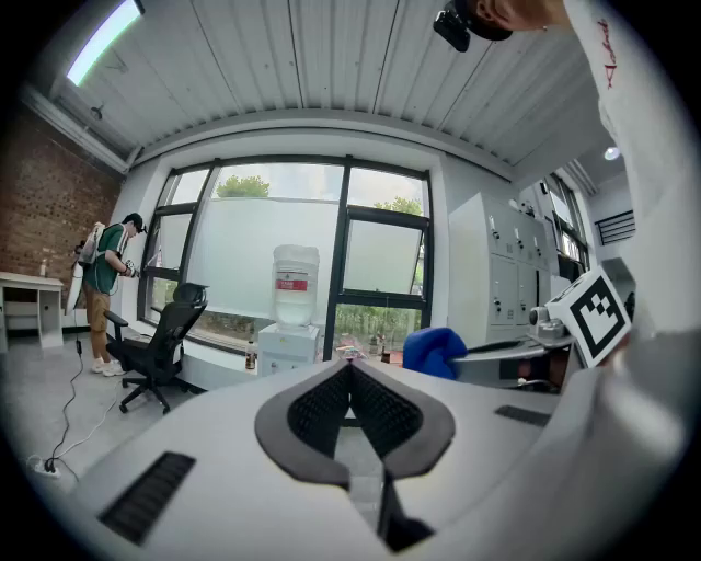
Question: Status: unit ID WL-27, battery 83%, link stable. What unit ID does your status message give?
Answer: WL-27

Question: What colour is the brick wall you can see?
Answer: The brick wall is reddish brown.

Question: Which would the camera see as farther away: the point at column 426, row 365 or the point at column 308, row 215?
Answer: point at column 308, row 215

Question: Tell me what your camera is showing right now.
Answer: I see a bright room with a ribbed ceiling, big dark-framed windows, a water dispenser, a black office chair, grey lockers and a person standing at the left, with gripper jaws in front.

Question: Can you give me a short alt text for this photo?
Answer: Fisheye view past a dark gripper into an office with large windows, lockers and a person standing at the left.

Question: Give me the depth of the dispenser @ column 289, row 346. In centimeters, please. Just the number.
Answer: 78.1

